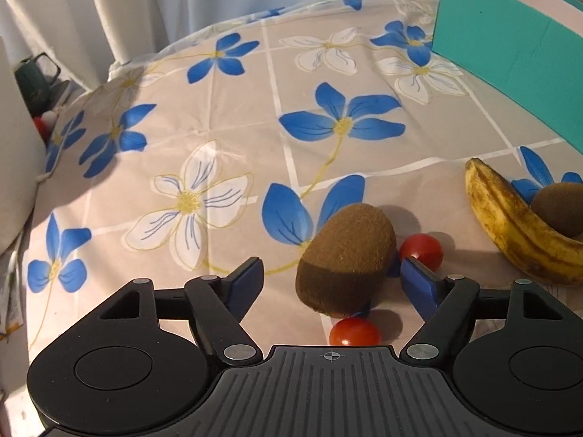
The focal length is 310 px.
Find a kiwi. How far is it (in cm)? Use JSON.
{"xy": [342, 268], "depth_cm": 15.5}
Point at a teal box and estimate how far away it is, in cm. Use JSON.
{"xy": [506, 27], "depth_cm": 24.2}
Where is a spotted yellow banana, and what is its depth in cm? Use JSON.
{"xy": [554, 258], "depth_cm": 15.4}
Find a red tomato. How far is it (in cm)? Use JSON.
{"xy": [351, 331], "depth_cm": 15.1}
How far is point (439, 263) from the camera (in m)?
0.179
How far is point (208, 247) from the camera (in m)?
0.201
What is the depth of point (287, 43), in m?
0.352
